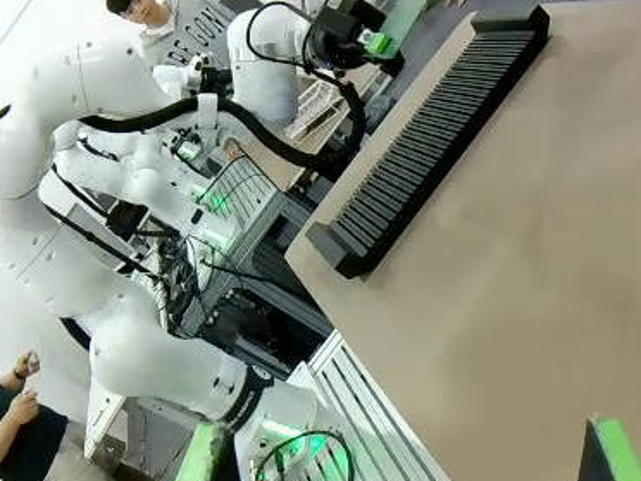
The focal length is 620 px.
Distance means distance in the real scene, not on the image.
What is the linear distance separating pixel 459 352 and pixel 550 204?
185 mm

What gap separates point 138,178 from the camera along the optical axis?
6.420 feet

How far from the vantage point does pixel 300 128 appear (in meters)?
2.147

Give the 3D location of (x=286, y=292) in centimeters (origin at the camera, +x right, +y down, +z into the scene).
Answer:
(-12.1, 18.3, 220.0)

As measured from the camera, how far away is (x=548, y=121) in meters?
0.712

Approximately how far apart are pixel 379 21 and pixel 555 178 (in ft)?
0.981

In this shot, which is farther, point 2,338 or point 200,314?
point 2,338

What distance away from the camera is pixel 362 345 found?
768mm

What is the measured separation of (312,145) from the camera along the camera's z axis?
6.522ft

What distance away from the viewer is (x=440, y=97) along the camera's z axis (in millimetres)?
958

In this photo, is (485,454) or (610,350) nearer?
(610,350)

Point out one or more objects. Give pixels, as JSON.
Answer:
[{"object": "PCB", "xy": [414, 4]}]

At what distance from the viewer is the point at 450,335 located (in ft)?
2.096

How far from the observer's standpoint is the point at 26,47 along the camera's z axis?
4469 millimetres

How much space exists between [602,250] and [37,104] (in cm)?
68.8

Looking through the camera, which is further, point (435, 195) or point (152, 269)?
point (152, 269)

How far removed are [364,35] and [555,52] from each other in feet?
0.897

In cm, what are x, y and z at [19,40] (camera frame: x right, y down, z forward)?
(-244.8, -159.4, 443.0)
